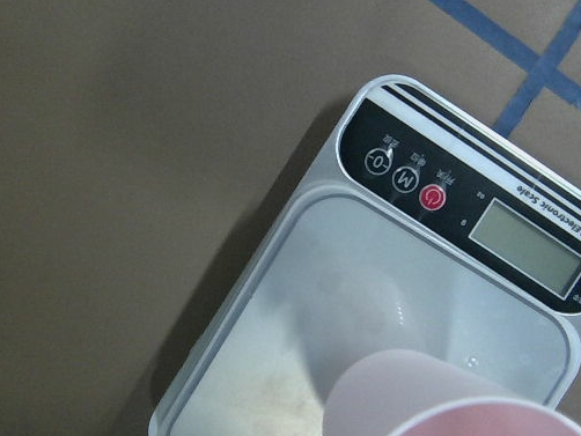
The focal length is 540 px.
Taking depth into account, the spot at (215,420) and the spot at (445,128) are 16.0 cm apart.
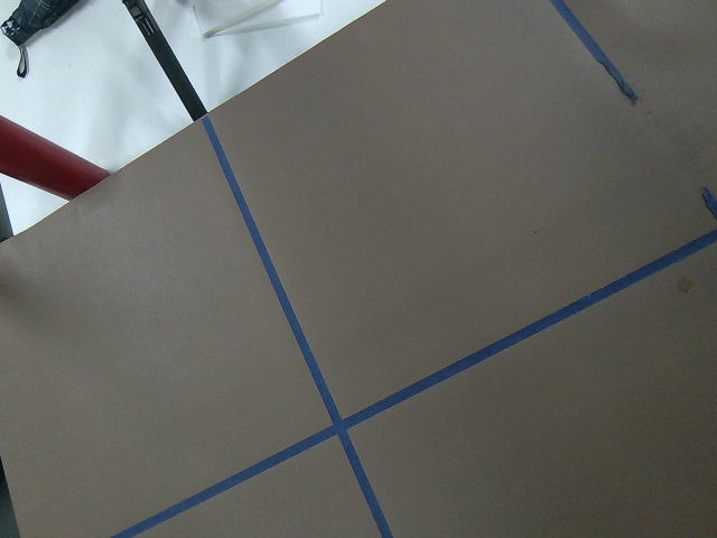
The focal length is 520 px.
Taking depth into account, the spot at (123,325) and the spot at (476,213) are 42.1 cm apart.
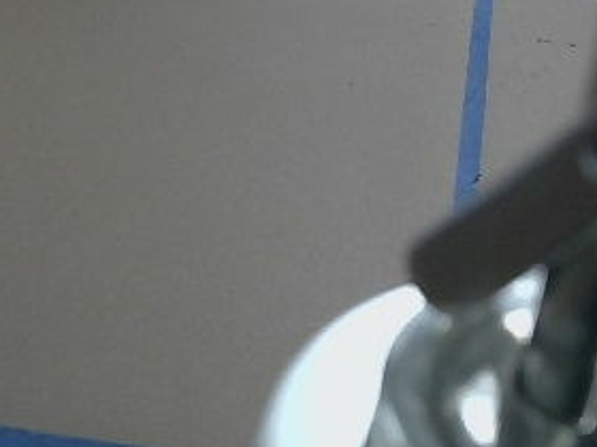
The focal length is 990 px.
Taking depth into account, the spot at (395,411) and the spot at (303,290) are 22.2 cm apart.
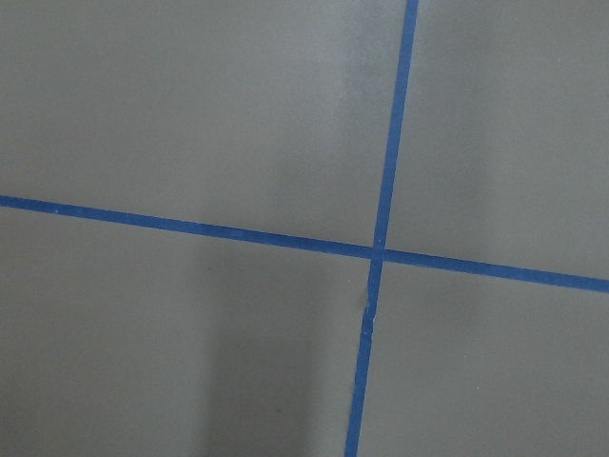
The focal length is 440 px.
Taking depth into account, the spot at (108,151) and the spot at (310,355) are 25.4 cm apart.
